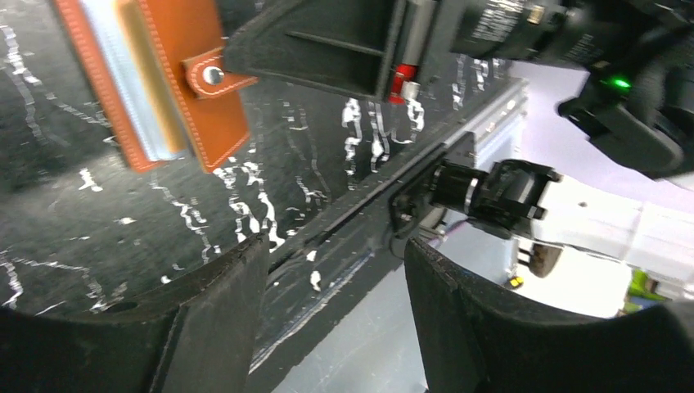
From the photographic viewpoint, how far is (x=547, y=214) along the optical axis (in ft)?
1.210

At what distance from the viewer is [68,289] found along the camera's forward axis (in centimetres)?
22.0

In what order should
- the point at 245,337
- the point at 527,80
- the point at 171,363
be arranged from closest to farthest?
the point at 171,363
the point at 245,337
the point at 527,80

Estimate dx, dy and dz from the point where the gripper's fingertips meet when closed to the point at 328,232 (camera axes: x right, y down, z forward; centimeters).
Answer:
(-1.1, 1.7, 23.2)

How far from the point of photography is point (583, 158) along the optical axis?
62.6 centimetres

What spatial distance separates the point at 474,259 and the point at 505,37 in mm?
589

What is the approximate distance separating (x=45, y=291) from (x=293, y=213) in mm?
188

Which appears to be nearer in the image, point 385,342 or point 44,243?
point 44,243

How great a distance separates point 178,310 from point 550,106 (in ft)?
2.347

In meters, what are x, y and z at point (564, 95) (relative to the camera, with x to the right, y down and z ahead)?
(0.378, -0.177, 0.591)

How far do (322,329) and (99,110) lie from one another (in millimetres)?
319

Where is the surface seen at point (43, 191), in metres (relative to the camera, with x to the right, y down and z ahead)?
(-0.168, -0.005, 0.198)

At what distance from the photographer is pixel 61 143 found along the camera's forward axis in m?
0.197

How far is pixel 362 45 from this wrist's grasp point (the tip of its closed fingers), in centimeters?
9.5

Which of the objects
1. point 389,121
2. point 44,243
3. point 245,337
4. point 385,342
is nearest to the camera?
point 245,337

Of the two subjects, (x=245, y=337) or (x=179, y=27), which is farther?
(x=179, y=27)

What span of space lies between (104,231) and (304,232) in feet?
0.572

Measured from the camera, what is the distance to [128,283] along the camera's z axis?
0.246 metres

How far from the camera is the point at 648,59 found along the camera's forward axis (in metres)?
0.167

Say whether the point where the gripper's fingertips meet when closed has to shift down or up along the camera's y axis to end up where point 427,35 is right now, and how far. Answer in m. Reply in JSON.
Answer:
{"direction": "up", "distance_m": 0.092}

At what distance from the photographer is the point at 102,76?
0.196 metres

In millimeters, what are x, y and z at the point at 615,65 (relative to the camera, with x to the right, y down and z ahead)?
(142, -70, 180)

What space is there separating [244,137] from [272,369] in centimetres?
25.9

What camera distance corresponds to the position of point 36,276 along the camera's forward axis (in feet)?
0.678

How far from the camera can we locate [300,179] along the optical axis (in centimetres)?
33.0

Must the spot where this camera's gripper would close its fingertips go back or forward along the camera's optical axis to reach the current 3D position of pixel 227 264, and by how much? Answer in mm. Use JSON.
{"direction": "back", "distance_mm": 43}
